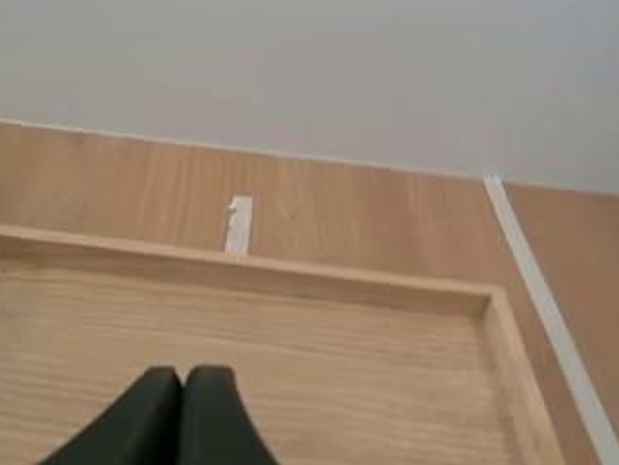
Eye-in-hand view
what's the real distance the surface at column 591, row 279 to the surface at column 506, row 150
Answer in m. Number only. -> 0.110
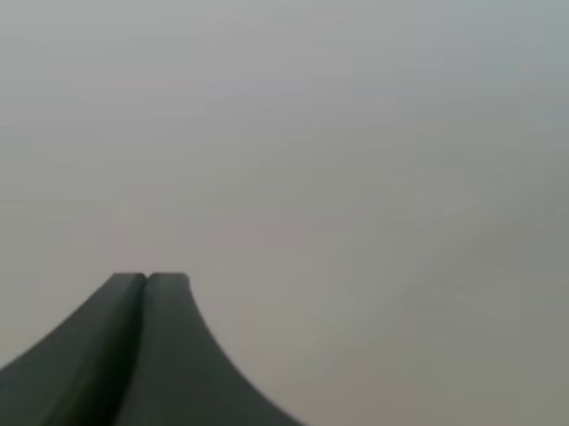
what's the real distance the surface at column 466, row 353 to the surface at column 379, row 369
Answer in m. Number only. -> 0.073
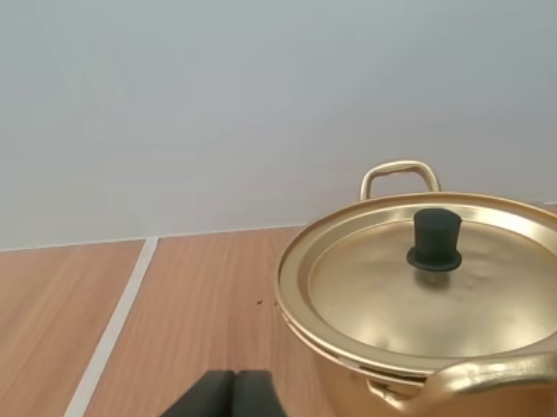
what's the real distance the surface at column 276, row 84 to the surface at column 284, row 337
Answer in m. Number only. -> 0.206
